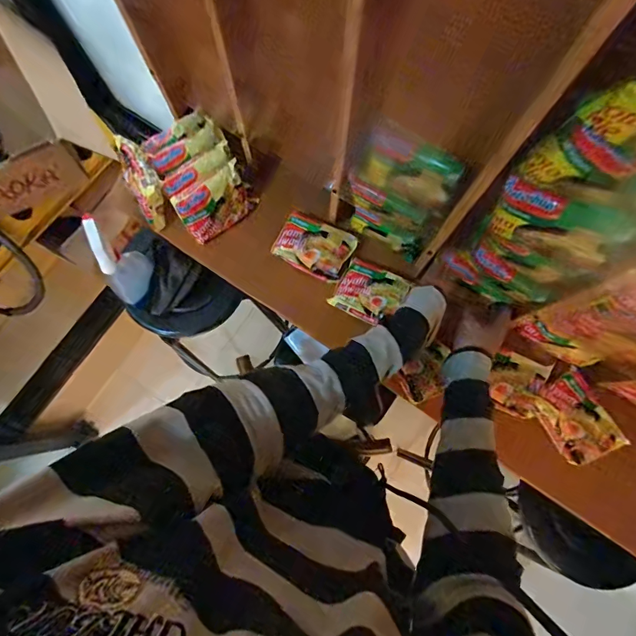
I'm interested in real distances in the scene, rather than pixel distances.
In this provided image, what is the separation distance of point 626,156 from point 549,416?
435 mm

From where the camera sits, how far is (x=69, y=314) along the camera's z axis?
1371 millimetres

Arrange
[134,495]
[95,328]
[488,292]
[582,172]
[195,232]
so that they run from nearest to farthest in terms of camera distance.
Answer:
[134,495]
[582,172]
[488,292]
[195,232]
[95,328]

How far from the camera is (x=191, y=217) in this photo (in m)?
0.64

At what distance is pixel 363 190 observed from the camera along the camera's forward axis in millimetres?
549

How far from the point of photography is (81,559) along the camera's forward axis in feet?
0.76

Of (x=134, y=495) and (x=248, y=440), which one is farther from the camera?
(x=248, y=440)

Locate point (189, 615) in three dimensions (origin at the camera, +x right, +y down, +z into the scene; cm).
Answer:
(-7.6, 17.6, 23.2)

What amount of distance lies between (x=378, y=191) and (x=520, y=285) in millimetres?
229

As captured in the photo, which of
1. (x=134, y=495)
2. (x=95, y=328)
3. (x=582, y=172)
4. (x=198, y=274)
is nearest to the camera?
(x=134, y=495)

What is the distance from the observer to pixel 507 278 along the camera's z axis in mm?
527

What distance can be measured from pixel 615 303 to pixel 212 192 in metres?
0.57

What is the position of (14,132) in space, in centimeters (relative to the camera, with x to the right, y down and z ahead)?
(-73.2, -44.8, 94.4)

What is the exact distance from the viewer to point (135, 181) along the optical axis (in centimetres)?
62.2

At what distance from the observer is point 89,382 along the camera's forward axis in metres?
1.45

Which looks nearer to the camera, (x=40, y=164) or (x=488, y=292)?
(x=488, y=292)

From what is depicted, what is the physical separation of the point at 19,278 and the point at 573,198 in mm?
1311

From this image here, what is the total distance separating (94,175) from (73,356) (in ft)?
1.87

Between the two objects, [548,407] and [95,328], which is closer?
[548,407]

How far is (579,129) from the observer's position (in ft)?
1.03

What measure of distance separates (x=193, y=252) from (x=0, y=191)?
482 millimetres

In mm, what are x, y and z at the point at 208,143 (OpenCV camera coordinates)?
(-183, -290, 653)

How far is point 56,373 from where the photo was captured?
4.048 feet
